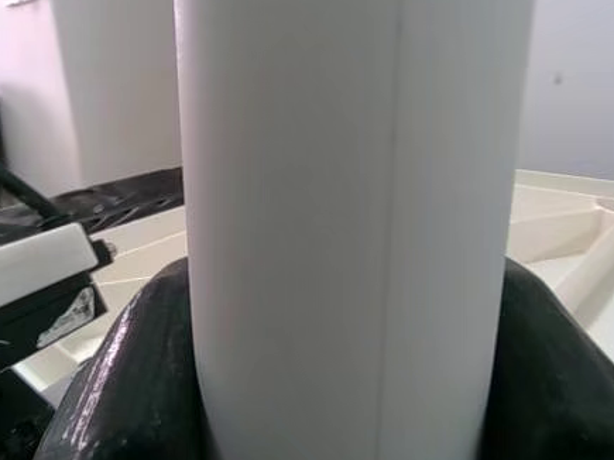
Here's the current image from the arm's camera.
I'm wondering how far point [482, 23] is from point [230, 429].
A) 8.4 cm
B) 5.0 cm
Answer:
B) 5.0 cm
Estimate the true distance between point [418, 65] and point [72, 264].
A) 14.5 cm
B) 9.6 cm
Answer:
B) 9.6 cm
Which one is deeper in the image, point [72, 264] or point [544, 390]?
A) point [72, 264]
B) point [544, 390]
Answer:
A) point [72, 264]
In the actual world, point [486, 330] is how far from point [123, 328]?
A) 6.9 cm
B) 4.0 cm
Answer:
B) 4.0 cm
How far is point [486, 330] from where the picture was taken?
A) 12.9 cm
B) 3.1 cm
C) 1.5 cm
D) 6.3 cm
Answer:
D) 6.3 cm
